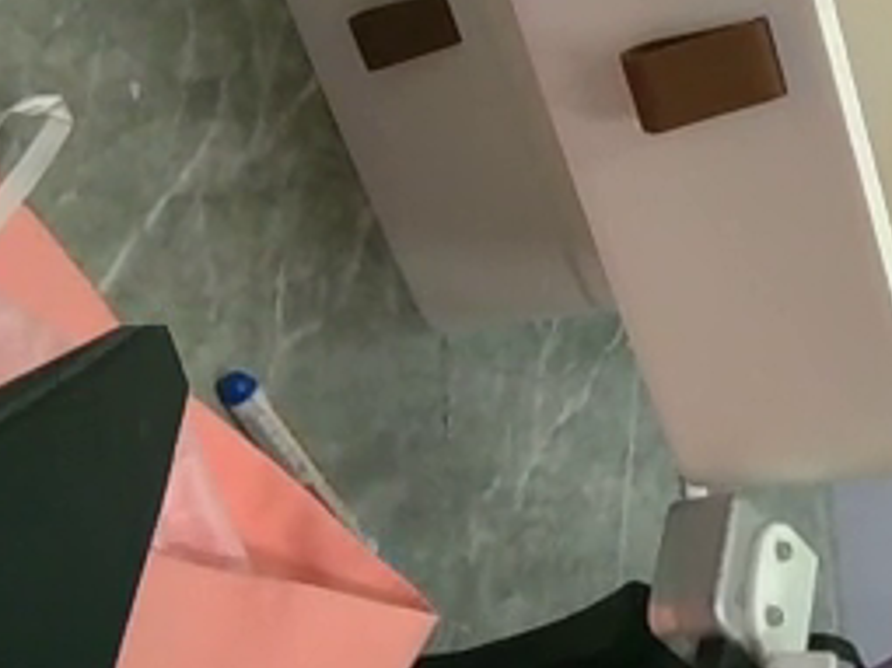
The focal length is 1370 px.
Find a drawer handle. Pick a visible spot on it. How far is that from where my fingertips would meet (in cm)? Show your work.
Where the fingertips would meet: pixel (563, 364), depth ≈ 14.9 cm
Drawer handle: pixel (711, 71), depth ≈ 32.6 cm
Ahead = object depth − fingertip depth = 32.6 − 14.9 = 17.7 cm
Right of the fingertips ≈ 2.8 cm
Down from the fingertips ≈ -4.8 cm
Total distance = √(ahead² + right² + down²) = √(17.7² + 2.8² + (-4.8)²) = 18.6 cm
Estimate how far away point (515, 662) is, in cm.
44.7
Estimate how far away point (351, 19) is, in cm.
48.9
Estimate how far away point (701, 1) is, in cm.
32.5
